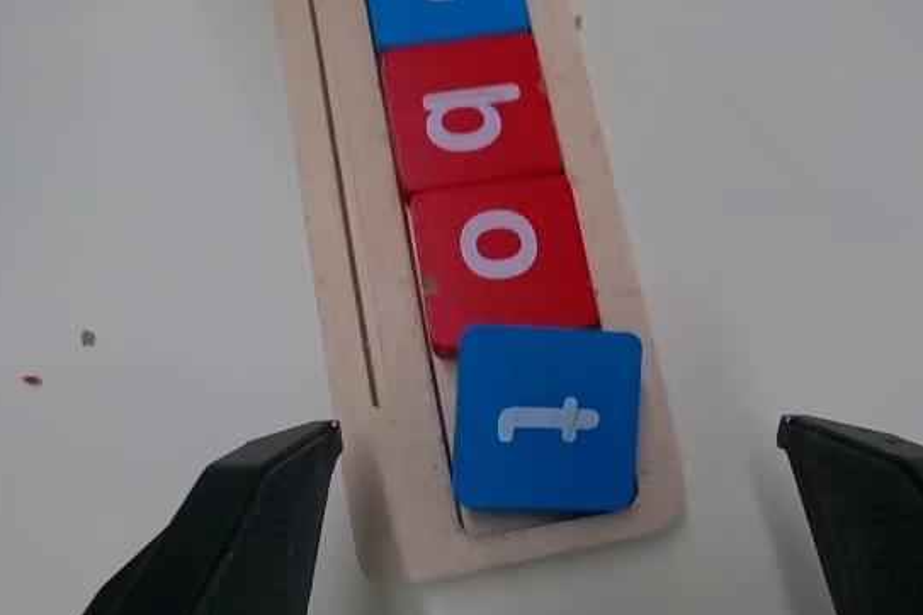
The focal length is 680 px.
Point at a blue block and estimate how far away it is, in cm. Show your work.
Pixel: (548, 396)
Edge pixels: (543, 508), (552, 328)
Size in pixels = sqrt((552 - 543)^2 + (508 - 328)^2) = 180 px
True size ≈ 3.0 cm
Depth = focal length * true size / size in pixels = 680 * 3.0 / 180 = 11.3 cm
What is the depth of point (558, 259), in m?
0.123
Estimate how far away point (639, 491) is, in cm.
11.8
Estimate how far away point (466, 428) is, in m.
0.110
